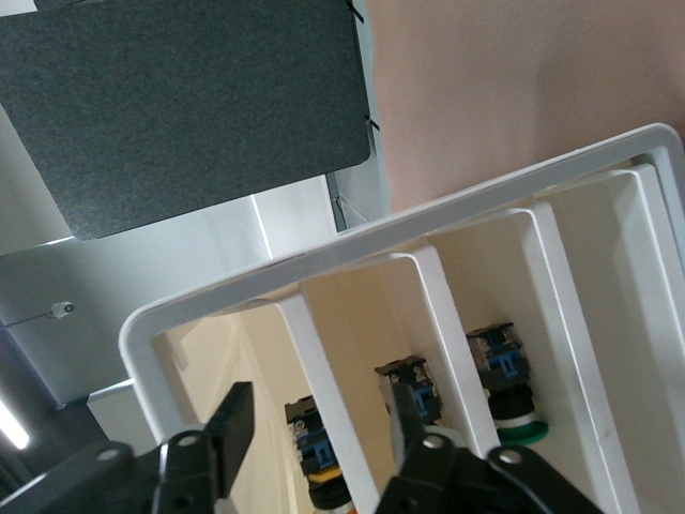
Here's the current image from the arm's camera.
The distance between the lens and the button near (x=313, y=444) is 9.3 inches.
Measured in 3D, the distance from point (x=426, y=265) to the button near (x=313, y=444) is 4.9 inches.
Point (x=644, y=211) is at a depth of 8.9 inches.
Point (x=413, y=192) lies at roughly 23.0 inches from the camera.
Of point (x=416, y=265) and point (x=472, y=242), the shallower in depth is point (x=416, y=265).
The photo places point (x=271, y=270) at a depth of 7.0 inches.
